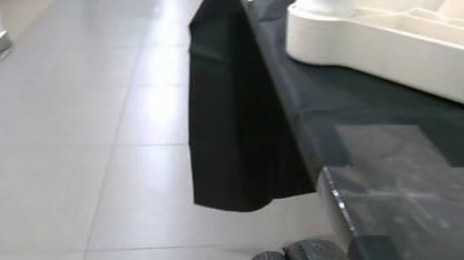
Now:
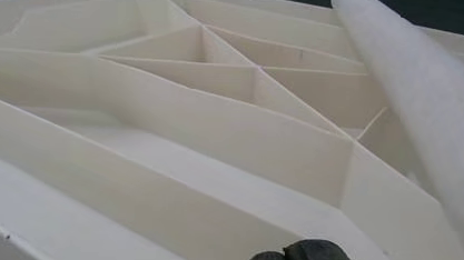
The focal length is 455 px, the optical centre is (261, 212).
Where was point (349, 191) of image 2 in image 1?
out of view
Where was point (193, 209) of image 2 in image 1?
out of view
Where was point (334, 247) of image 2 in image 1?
on the gripper
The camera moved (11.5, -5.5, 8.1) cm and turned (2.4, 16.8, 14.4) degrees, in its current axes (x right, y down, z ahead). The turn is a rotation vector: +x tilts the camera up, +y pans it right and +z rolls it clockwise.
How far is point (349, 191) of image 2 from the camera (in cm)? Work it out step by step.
Match in image 1: out of view, so can't triangulate
Depth by eye ~ 16.1 cm
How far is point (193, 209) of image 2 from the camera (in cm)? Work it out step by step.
Match in image 1: out of view, so can't triangulate
Depth by eye ~ 13.7 cm
